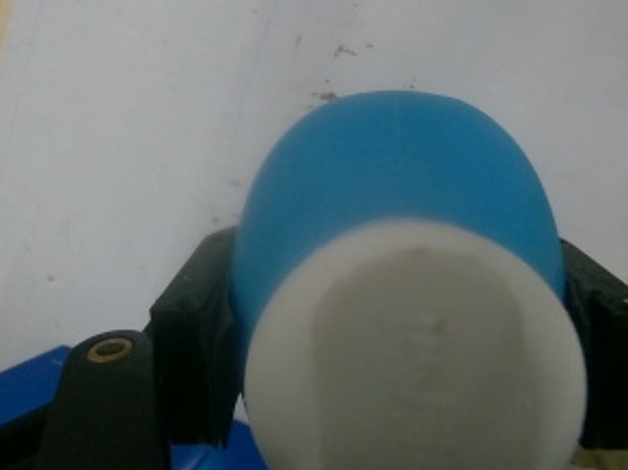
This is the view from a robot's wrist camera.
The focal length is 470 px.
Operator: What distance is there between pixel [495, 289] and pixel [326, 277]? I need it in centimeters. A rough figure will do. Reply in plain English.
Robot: My estimate is 2 centimetres.
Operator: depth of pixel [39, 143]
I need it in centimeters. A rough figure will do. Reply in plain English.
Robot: Pixel [39, 143] sits about 38 centimetres away.
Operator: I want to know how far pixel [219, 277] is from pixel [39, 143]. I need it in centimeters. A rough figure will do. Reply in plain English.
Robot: They're about 36 centimetres apart.
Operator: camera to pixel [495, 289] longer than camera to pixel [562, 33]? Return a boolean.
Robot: False
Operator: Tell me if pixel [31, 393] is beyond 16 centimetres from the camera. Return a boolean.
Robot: True
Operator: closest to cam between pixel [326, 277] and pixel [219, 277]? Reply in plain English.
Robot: I'd say pixel [326, 277].
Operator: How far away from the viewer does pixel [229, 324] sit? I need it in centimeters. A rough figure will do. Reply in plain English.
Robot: About 8 centimetres from the camera.
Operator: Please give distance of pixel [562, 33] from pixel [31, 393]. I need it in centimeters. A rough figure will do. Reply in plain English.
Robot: 43 centimetres
